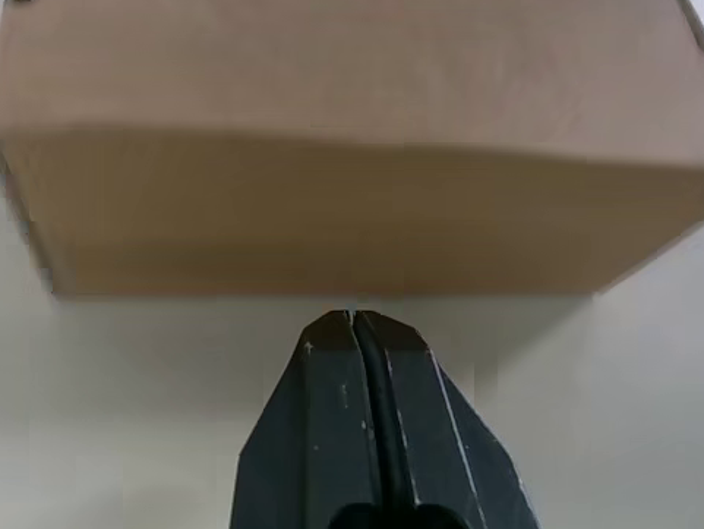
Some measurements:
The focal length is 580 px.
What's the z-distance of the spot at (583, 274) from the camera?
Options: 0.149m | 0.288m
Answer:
0.149m
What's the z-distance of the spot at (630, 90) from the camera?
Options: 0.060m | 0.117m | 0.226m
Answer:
0.117m
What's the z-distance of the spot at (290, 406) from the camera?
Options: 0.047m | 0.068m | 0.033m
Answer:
0.068m
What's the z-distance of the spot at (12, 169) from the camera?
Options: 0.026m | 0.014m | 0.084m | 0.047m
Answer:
0.084m
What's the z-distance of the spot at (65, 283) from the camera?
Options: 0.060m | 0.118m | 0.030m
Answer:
0.118m
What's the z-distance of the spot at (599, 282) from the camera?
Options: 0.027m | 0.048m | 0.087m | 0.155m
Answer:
0.155m
